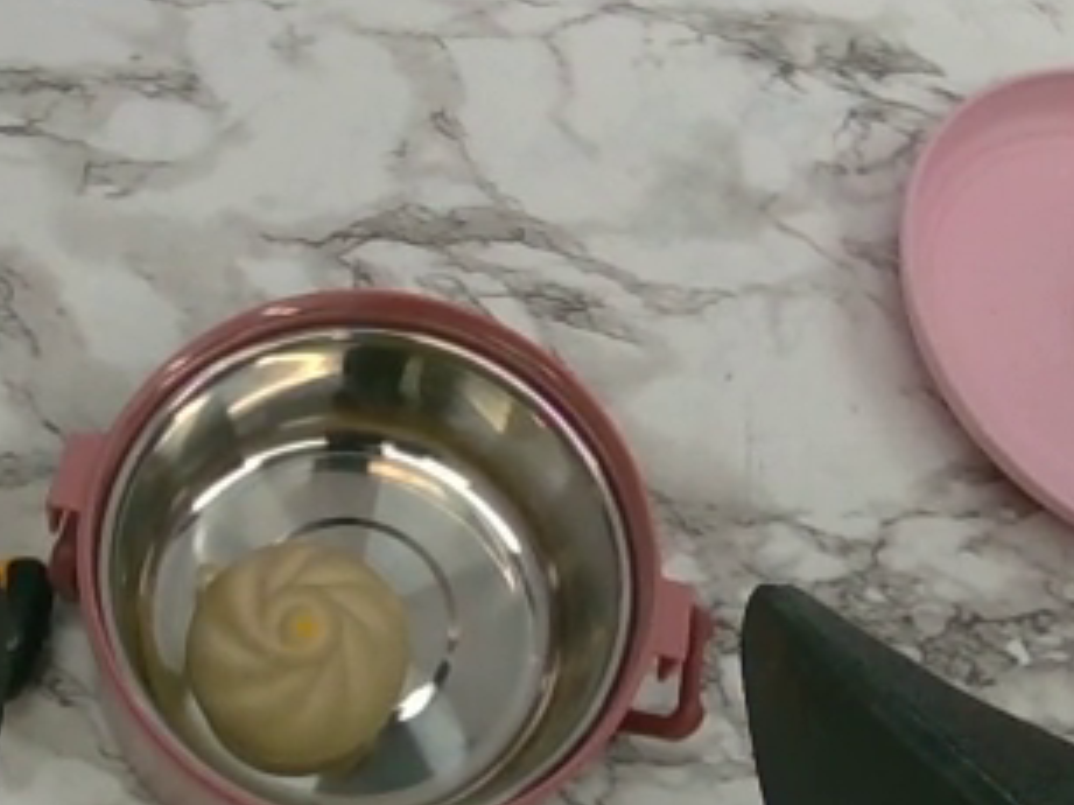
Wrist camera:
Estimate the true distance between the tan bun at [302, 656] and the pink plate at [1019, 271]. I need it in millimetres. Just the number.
304
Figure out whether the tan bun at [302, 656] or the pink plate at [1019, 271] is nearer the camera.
tan bun
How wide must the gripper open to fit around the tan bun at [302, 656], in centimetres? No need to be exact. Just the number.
6
